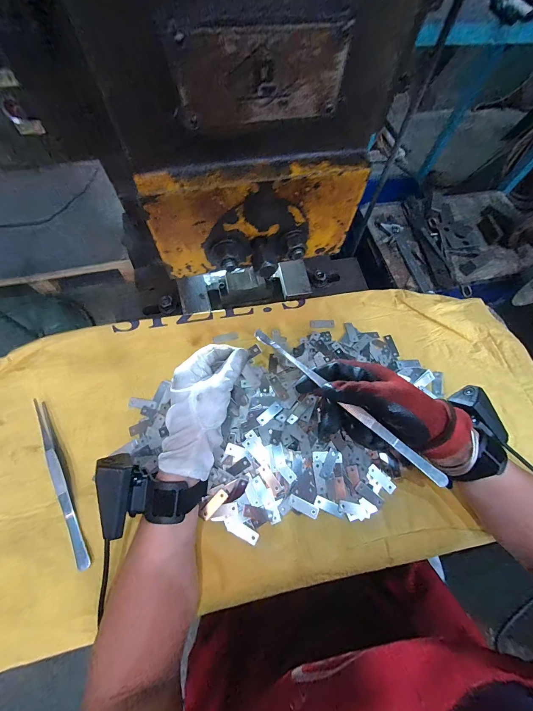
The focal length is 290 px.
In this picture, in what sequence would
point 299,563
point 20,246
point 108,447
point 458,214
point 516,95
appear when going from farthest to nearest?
1. point 516,95
2. point 20,246
3. point 458,214
4. point 108,447
5. point 299,563

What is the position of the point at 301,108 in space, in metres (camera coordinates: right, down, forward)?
(0.021, -0.147, 0.170)

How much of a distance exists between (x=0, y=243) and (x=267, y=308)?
1.120 metres

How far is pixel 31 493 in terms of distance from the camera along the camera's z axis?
30.7 cm

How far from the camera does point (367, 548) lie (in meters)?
0.310

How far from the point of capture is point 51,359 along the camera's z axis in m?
0.370

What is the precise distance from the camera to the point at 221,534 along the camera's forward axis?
12.24 inches

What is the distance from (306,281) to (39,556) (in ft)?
1.486

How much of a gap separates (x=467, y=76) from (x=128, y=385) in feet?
6.556

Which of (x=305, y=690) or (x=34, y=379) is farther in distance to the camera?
(x=34, y=379)

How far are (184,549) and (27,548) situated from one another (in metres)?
0.164

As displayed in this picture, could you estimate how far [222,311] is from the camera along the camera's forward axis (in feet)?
1.345

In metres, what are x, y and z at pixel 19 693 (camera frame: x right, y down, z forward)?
(-0.632, 0.864, 0.731)

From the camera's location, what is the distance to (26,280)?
3.422 ft

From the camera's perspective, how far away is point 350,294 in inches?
17.26

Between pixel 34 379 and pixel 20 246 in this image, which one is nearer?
pixel 34 379

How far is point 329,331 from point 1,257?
47.91 inches

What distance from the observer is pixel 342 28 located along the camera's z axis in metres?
0.142

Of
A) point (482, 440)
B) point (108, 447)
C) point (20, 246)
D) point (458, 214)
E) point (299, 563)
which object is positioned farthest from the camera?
point (20, 246)

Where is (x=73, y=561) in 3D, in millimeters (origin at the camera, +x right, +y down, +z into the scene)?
(-196, 209, 290)

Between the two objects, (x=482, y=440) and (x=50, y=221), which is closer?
(x=482, y=440)

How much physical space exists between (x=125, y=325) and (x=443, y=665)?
17.73 inches

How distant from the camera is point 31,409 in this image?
1.109ft
